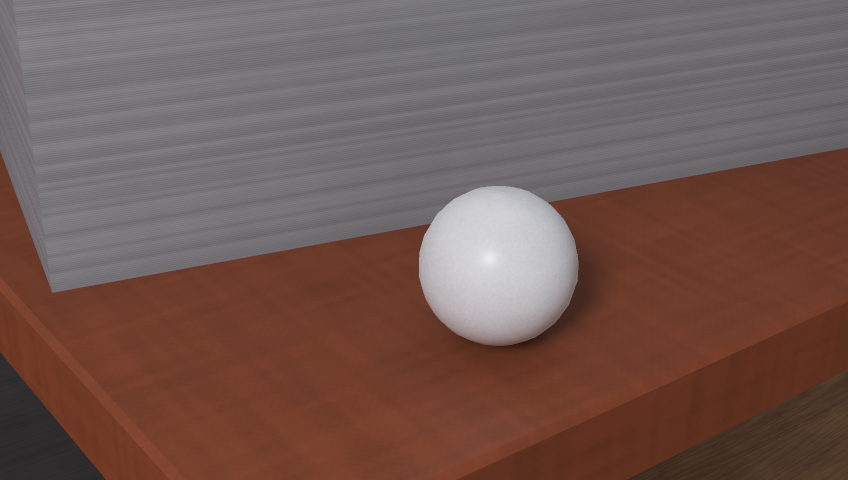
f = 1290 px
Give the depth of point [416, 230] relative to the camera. Roughly 41.4 centimetres.
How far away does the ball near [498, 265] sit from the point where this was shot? Roughly 32.6 centimetres.
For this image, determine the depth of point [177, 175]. Roughly 37.5 centimetres.
